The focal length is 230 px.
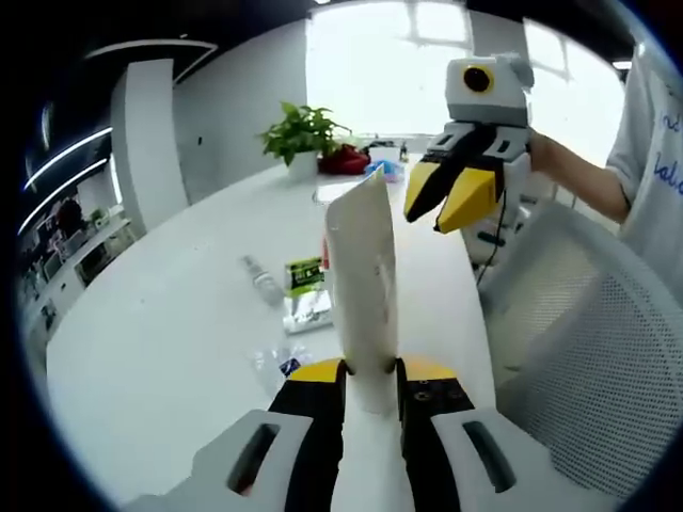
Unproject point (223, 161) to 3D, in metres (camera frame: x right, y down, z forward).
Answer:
(-1.686, -1.221, 2.147)

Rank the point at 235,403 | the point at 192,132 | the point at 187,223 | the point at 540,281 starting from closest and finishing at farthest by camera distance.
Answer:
the point at 235,403
the point at 540,281
the point at 187,223
the point at 192,132

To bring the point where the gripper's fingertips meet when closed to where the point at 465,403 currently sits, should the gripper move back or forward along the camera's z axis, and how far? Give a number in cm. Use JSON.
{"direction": "back", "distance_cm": 6.1}

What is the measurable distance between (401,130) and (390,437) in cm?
221.8

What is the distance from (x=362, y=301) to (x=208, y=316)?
29.3 centimetres

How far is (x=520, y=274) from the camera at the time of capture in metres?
0.23

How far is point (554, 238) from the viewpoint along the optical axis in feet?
0.62

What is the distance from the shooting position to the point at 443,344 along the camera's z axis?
0.22 m

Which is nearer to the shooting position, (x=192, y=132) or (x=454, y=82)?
(x=454, y=82)

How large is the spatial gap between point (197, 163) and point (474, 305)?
3231 millimetres

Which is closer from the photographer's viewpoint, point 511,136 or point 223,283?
point 511,136

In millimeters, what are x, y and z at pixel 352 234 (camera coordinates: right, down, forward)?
(-4, -10, 81)

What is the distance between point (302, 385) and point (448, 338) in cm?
19.2

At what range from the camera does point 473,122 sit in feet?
0.50

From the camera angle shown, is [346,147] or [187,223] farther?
[346,147]

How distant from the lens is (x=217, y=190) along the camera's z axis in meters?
2.36

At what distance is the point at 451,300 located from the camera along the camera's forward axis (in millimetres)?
277

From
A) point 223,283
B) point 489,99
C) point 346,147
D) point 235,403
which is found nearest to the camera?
point 489,99

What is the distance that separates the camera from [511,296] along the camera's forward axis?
0.762 ft

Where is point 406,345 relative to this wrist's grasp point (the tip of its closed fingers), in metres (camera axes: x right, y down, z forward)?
(0.048, 0.037, 0.103)

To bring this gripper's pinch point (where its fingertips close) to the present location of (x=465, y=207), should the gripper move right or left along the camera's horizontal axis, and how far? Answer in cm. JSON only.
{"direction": "right", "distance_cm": 5.8}

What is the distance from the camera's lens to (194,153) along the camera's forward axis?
6.705ft

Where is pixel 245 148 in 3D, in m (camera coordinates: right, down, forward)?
(-1.323, -1.286, 2.065)

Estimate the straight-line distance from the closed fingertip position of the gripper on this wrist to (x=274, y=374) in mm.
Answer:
131

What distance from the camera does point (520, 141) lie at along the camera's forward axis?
119 millimetres

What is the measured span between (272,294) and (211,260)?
8.95 inches

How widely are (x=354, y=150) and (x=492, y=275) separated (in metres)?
0.92
